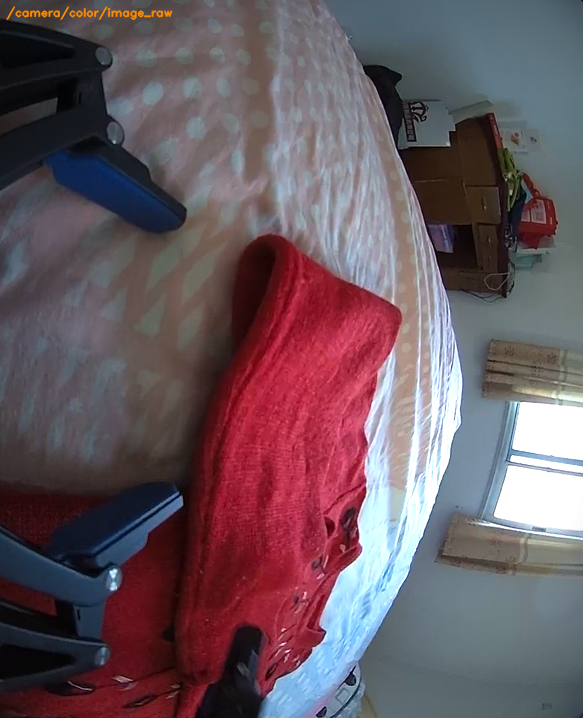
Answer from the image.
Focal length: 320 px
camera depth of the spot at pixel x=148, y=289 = 4.0 inches
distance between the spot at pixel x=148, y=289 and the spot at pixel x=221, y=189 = 2.0 inches
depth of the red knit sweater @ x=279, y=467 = 6.0 inches
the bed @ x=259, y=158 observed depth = 4.9 inches
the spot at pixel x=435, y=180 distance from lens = 49.8 inches
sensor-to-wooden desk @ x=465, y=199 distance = 50.5 inches
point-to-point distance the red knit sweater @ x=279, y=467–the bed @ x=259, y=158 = 5.9 inches
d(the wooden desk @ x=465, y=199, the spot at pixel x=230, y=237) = 65.3 inches
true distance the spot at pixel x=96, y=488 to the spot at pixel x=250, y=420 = 2.7 inches
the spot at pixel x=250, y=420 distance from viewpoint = 5.2 inches
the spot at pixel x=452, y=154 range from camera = 48.5 inches
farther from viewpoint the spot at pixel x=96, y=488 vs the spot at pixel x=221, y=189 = The spot at pixel x=221, y=189
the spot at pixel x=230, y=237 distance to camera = 4.9 inches
